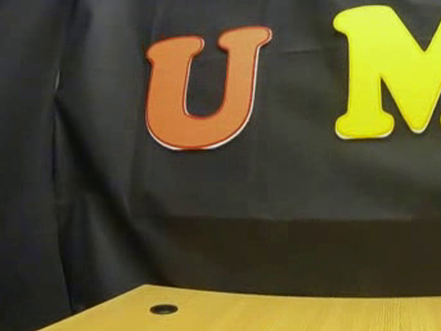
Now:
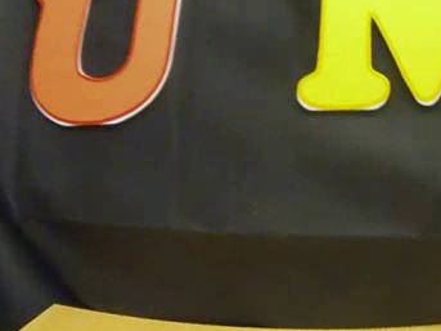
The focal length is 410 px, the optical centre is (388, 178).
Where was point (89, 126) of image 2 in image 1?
[192, 150]
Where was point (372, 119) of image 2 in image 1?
[383, 143]
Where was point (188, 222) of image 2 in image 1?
[261, 211]
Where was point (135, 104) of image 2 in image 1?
[227, 135]
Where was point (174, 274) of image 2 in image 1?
[247, 250]
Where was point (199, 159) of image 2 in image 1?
[271, 169]
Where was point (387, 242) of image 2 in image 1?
[395, 224]
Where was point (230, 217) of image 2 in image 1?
[291, 207]
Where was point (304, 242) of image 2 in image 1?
[339, 224]
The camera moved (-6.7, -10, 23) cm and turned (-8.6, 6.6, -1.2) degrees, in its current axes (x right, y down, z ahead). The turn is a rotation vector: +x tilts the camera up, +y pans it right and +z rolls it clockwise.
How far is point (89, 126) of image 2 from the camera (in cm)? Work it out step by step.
In image 1: (192, 150)
Lens distortion: too large to triangulate
Depth ≈ 41.7 cm
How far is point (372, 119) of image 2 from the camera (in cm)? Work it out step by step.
In image 1: (383, 143)
Lens distortion: too large to triangulate
Depth ≈ 44.0 cm
